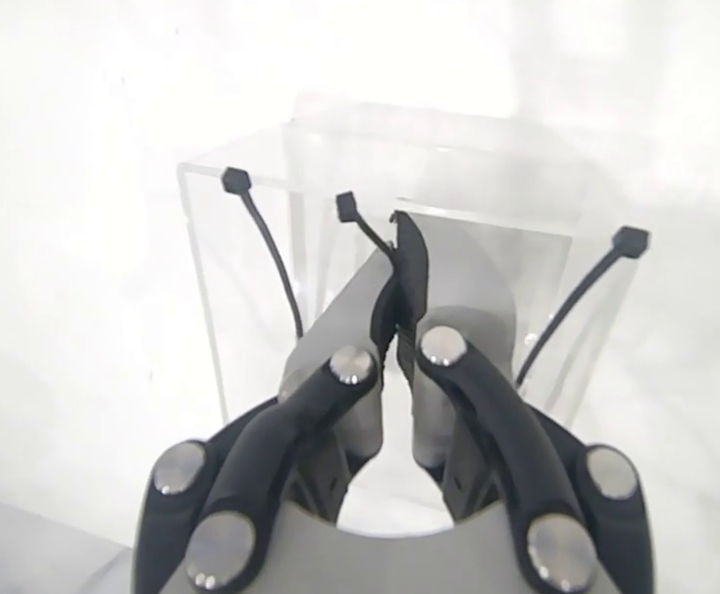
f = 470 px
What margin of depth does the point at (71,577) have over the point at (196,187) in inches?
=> 117.4 inches
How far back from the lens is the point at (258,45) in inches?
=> 4.5 inches
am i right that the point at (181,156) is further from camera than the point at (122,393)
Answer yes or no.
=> no
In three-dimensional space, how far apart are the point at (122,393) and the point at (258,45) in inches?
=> 7.4 inches
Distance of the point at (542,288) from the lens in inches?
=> 5.1 inches
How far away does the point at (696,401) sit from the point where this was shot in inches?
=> 5.3 inches
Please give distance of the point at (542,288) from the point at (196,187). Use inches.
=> 4.5 inches
